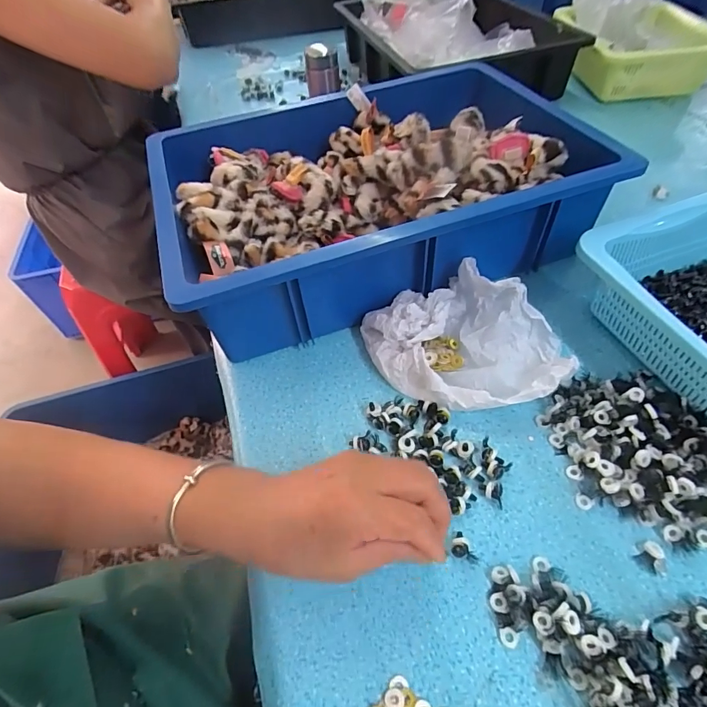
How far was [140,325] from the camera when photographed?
1.41 metres

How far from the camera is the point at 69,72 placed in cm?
59.3

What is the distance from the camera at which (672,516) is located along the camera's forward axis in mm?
305

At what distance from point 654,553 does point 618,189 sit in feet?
1.54

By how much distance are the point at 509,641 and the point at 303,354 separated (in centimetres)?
28.5

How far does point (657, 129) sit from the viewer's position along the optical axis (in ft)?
2.36

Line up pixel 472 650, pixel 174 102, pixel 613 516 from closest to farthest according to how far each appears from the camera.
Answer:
1. pixel 472 650
2. pixel 613 516
3. pixel 174 102

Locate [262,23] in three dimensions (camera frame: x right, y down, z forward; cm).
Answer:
(-21.3, -77.4, 101.2)

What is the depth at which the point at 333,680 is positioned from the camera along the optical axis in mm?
269

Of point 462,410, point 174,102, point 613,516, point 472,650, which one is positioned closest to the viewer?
point 472,650

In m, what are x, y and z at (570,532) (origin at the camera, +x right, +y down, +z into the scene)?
(0.157, 0.130, 0.313)

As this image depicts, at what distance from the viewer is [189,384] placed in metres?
1.03

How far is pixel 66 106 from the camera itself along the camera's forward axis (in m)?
0.65

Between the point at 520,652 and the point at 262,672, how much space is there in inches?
6.50

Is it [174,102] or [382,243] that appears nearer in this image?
[382,243]

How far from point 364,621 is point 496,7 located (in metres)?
1.14

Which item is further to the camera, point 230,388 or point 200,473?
point 230,388

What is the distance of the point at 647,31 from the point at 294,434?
1106mm

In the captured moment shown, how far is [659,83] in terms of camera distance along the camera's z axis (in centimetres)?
73.8

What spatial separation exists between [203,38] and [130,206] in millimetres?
518

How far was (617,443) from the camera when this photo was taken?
33.9cm

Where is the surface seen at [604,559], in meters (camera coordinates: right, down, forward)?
(0.175, 0.143, 0.300)

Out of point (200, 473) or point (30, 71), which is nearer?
point (200, 473)
